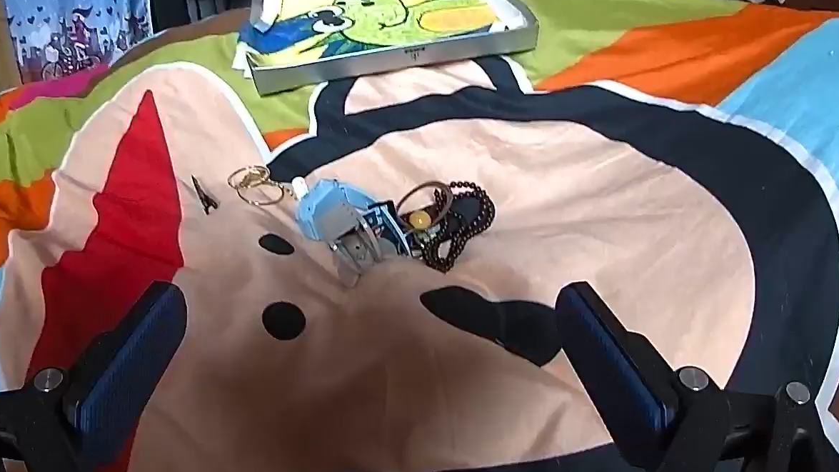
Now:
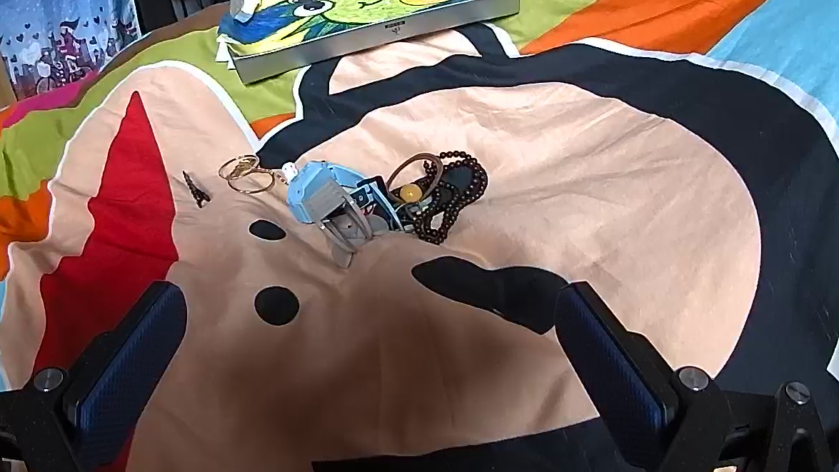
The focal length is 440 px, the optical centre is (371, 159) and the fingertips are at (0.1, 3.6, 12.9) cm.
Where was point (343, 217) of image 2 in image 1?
[352, 237]
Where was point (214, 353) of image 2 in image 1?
[218, 362]
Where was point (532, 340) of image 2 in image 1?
[531, 371]
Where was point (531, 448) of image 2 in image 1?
out of view
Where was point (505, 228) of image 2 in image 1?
[511, 261]
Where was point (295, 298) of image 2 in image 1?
[302, 315]
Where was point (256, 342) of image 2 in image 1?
[261, 355]
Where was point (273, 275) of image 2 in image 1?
[280, 289]
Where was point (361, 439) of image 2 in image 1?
[362, 457]
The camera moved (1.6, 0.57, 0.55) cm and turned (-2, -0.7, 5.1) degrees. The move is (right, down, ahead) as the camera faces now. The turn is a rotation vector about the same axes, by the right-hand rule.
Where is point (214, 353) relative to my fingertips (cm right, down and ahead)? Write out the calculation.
Match in image 1: (218, 362)
Lens distortion: too large to triangulate
Estimated depth ≈ 23.7 cm
Right of the camera ≈ -9.5 cm
Down from the camera ≈ 11.8 cm
Offset = (right, down, depth) - fingertips = (-9.5, 11.8, 23.7) - (0.1, 3.6, 12.9) = (-9.6, 8.2, 10.8) cm
Would the fingertips close on that exact spot? no
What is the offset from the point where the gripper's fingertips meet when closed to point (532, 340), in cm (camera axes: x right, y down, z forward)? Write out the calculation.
Match in image 1: (531, 371)
Lens distortion: too large to triangulate
Estimated depth ≈ 20.9 cm
Right of the camera ≈ 8.6 cm
Down from the camera ≈ 9.6 cm
Offset = (right, down, depth) - fingertips = (8.6, 9.6, 20.9) - (0.1, 3.6, 12.9) = (8.5, 6.0, 8.0) cm
Would the fingertips close on that exact spot? no
